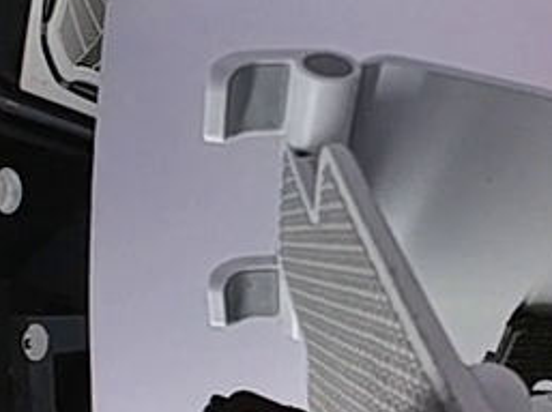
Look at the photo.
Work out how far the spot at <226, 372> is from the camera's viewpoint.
86.5 centimeters.
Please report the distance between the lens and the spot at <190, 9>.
93.8 centimeters.
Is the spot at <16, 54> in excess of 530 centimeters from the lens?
Nope.
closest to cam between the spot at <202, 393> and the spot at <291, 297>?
The spot at <291, 297>.
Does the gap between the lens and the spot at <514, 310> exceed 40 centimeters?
Nope.
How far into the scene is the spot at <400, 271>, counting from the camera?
8.9 centimeters.
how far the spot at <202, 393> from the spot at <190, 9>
48.7 centimeters.
